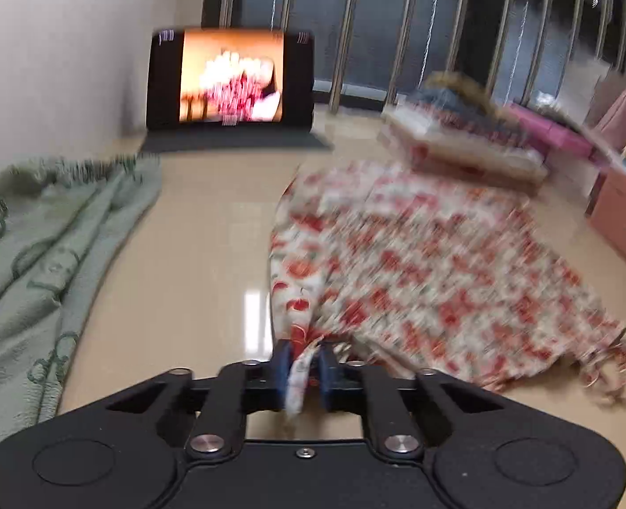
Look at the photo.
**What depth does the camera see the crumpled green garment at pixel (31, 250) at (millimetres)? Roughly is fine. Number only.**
180

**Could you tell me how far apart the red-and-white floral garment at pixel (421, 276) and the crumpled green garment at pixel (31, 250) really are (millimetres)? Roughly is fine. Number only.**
301

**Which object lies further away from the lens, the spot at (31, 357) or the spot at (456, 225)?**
spot at (456, 225)

